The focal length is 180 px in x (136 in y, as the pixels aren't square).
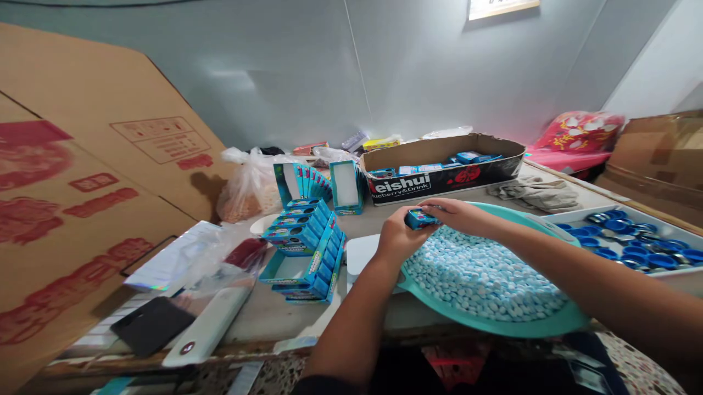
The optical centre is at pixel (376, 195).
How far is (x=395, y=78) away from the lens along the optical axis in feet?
3.259

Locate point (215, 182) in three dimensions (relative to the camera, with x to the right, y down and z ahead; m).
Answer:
(-0.686, -0.075, 0.747)

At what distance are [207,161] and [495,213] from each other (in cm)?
104.3

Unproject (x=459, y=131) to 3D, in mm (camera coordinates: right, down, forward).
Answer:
(523, -531, 1084)

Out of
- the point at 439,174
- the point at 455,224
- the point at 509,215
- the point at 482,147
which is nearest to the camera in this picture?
the point at 455,224

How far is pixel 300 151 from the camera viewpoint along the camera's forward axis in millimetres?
1133

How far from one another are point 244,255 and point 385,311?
1.380 ft

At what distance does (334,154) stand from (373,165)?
28.1 centimetres

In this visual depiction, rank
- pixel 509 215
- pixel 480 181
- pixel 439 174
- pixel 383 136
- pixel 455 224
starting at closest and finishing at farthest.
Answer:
pixel 455 224, pixel 509 215, pixel 439 174, pixel 480 181, pixel 383 136

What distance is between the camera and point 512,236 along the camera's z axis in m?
0.241

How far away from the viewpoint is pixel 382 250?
290 mm

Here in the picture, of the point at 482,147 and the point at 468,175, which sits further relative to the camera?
the point at 482,147

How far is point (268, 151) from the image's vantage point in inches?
42.35

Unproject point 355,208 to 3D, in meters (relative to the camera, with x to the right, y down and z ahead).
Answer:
(-0.070, 0.056, 0.602)

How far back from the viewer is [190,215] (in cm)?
64.7

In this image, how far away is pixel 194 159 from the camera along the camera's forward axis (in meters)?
0.674

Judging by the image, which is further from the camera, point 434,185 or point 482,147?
point 482,147

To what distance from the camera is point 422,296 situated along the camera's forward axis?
0.258m

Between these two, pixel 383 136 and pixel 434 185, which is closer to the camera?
pixel 434 185

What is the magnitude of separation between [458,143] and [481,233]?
0.681 meters

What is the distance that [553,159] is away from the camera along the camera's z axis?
1165 mm

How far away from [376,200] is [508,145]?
0.511 m

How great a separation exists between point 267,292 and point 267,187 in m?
0.497
